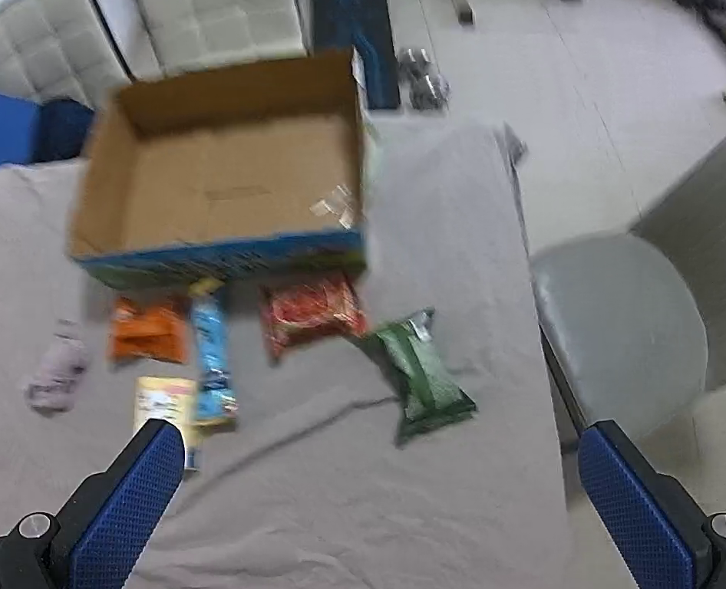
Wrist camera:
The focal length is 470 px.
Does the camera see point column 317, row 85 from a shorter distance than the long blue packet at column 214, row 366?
No.

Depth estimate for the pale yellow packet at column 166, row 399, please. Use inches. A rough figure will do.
Approx. 18 in.

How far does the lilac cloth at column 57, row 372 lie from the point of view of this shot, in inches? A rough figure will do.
Approx. 19 in.

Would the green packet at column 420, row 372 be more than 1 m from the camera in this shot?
No.

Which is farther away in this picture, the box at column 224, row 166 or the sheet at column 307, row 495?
The box.

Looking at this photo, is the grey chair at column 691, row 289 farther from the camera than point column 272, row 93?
Yes.

